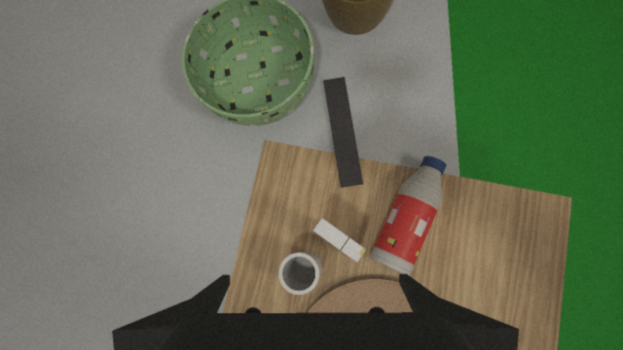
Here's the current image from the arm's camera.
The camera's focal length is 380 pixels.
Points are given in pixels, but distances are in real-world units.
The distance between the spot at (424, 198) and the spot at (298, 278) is 192 mm.
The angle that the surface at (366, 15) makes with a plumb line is 4 deg.
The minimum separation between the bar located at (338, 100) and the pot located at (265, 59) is 21 mm.
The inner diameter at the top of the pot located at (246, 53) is 163 mm.
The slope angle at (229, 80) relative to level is 0 deg.
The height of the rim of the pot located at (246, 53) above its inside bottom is 71 mm.
